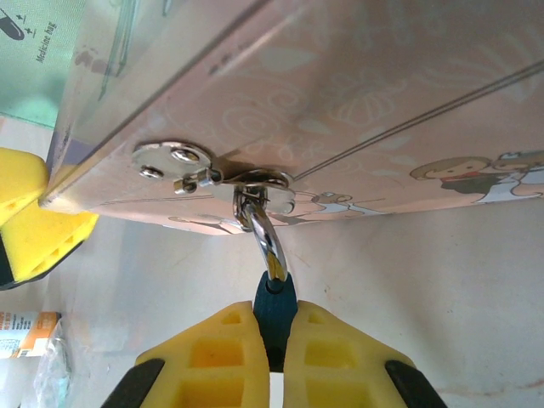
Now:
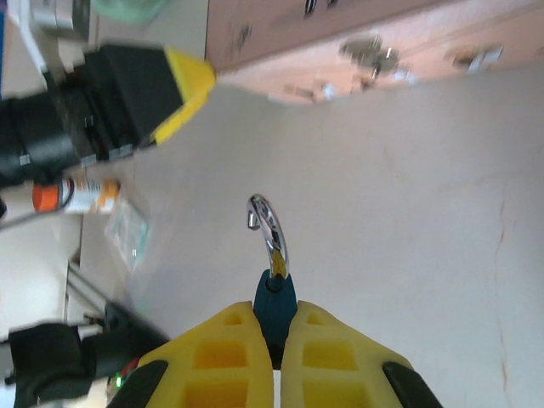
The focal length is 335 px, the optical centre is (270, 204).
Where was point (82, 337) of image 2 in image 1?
out of view
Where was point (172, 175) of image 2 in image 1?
[98, 311]
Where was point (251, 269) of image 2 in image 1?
out of view
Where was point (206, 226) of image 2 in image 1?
hidden
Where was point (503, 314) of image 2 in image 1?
out of view
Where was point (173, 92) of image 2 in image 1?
out of view
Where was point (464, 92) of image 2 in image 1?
hidden
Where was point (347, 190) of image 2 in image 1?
hidden
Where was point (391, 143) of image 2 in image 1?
[336, 275]
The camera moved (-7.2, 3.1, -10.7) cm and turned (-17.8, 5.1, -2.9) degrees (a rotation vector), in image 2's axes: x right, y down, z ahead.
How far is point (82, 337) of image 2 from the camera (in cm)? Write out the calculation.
Match in image 1: out of view, so can't triangulate
Depth by eye ≈ 42.8 cm
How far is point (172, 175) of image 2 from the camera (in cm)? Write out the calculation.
Match in image 1: (98, 311)
Lens distortion: small
Without the rotation = (98, 311) rotated by (17.8, -5.1, 2.9) degrees = (65, 197)
Parallax in x = 65 - 172 = -107 px
Pixels from centre = 65 - 270 = -205 px
Depth = (focal length × move right - pixels from centre × move ahead) / parallax = (335 × (-7.2) - (-205) × (-10.7)) / (-107) = (-2412 - 2193.5) / (-107) = -4605.5 / (-107) = 43.0 cm
